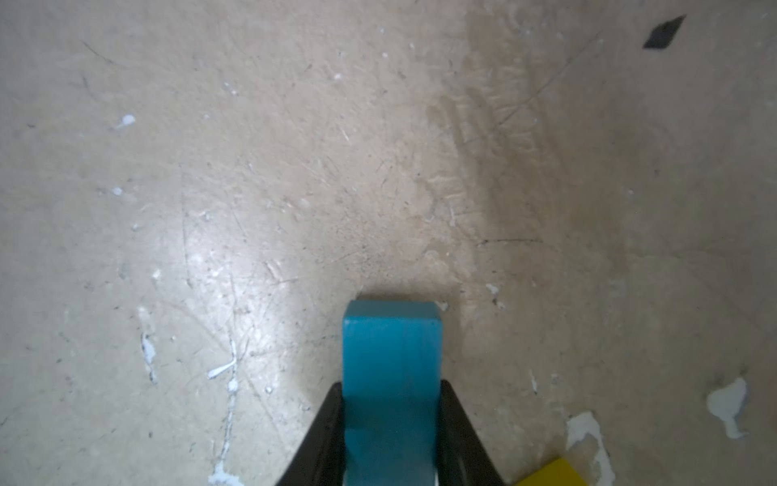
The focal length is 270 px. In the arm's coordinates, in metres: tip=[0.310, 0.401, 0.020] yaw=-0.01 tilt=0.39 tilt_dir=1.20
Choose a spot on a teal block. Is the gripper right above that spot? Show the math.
Teal block: pixel (391, 379)
Spot straight below the gripper: (387, 398)
Offset right in the image: about -0.001 m
Offset up in the image: about 0.013 m
Image right, in the arm's axes = (cos(yaw), sin(yaw)) = (cos(-0.01), sin(-0.01)) = (1.000, -0.010)
Image up, in the arm's axes = (-sin(yaw), cos(yaw)) = (0.010, 1.000)
Move = offset right * image right + offset up * image up = -0.001 * (1.000, -0.010) + 0.013 * (0.010, 1.000) = (-0.001, 0.013) m
Target = tip + move = (0.310, 0.401) + (-0.001, 0.013) = (0.309, 0.414) m
Distance to move = sqrt((-0.001)^2 + 0.013^2) = 0.013 m
Lined up (within 0.02 m)? 0.013 < 0.02, so yes
